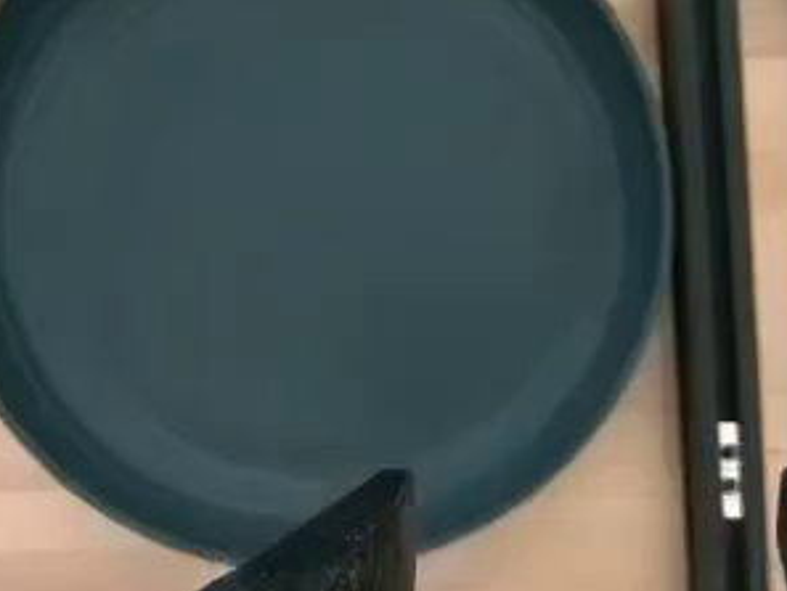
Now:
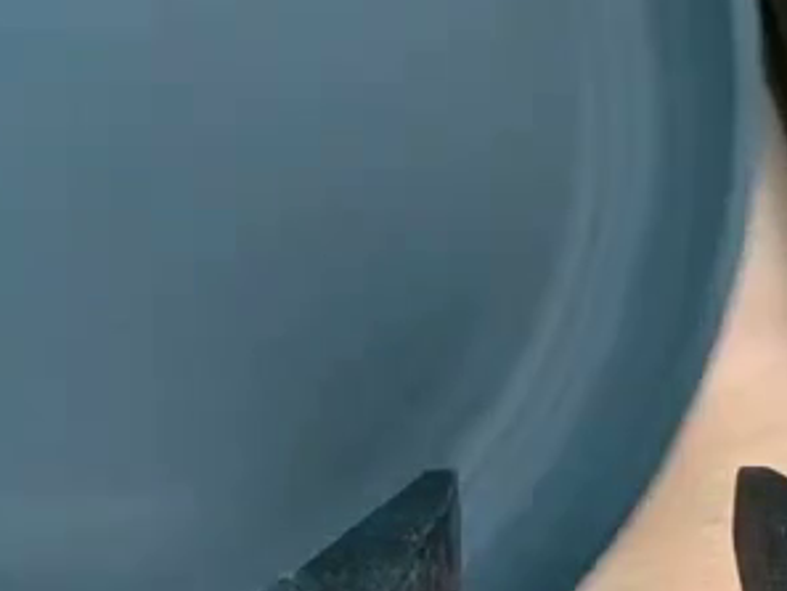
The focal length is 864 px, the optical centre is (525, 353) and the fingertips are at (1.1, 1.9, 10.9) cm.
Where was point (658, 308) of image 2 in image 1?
[593, 386]
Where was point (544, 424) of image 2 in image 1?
[520, 425]
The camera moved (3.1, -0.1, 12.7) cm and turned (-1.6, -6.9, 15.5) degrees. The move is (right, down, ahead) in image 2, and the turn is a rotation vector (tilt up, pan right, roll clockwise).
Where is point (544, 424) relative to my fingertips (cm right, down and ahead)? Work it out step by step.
Match in image 1: (520, 425)
Lens distortion: small
Corrected for the turn = (520, 425) rotated by (1.6, 6.9, -15.5) degrees = (639, 386)
Disparity in x = 639 − 544 = 95 px
Pixels from centre = 639 − 525 = 114 px
Depth = (focal length × move right − pixels from centre × move ahead) / disparity = (864 × 3.1 − 114 × 12.7) / 95 = (2678.4 − 1447.8) / 95 = 1230.6 / 95 = 13.0 cm
Right of the camera = (x − centre x) × depth / focal length = (544 − 525) × 13.0 / 864 = 0.3 cm
Down from the camera = (y − centre y) × depth / focal length = (424 − 353) × 13.0 / 864 = 1.1 cm
From the fingertips = (right, down, depth) − fingertips = (0.3, 1.1, 13.0) − (1.1, 1.9, 10.9) = (-0.8, -0.8, 2.1) cm
Between the fingers? no
